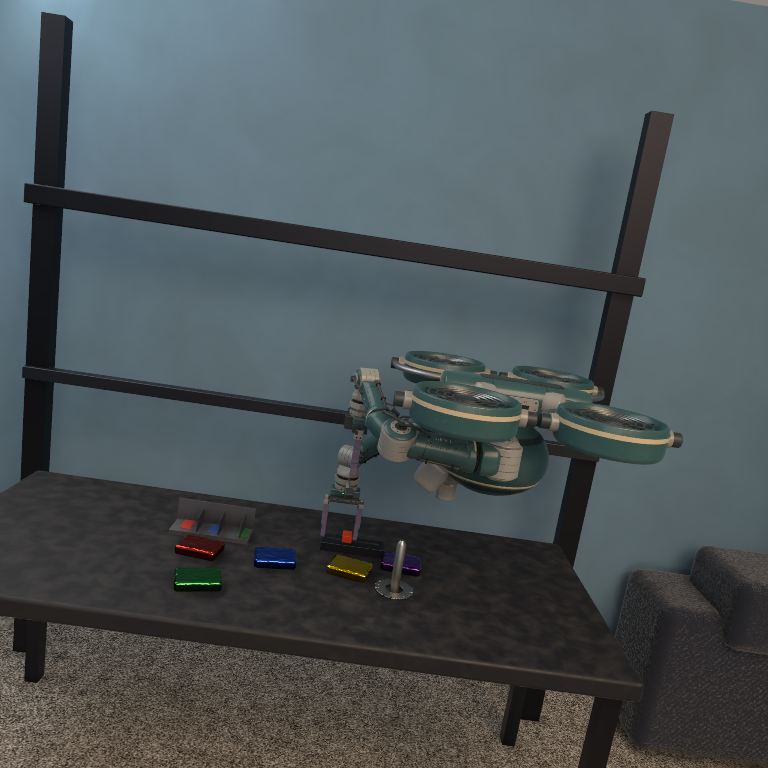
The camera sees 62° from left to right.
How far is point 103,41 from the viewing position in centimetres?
216.1

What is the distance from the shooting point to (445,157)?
223.0 centimetres

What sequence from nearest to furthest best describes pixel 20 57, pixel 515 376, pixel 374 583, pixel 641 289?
pixel 374 583 → pixel 515 376 → pixel 641 289 → pixel 20 57

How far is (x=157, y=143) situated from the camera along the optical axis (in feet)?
7.292

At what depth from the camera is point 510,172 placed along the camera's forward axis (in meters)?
2.240

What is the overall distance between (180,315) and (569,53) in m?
1.622

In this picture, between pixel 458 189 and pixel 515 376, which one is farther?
pixel 458 189

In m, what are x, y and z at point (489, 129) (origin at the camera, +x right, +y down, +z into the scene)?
(0.363, -0.874, 2.213)

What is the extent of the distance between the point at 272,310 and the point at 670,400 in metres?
1.506

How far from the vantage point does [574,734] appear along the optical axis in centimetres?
229.9

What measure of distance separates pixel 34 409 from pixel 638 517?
220.3cm

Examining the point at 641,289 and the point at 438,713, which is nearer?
the point at 641,289

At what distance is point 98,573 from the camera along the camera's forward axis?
5.023 feet

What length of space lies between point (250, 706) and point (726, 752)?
1.660 m

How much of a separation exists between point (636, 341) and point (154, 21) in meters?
2.001

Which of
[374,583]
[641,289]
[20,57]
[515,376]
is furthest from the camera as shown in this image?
[20,57]

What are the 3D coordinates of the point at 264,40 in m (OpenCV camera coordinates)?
(-0.401, -1.152, 2.159)

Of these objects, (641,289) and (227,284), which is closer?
(641,289)

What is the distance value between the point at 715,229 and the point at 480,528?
1380 mm

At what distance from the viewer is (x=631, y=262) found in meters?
2.023

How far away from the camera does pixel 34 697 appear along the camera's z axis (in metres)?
2.085

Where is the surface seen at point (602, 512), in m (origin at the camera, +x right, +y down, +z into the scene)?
(0.841, 0.495, 2.479)

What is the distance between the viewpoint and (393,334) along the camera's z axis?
2.348 m
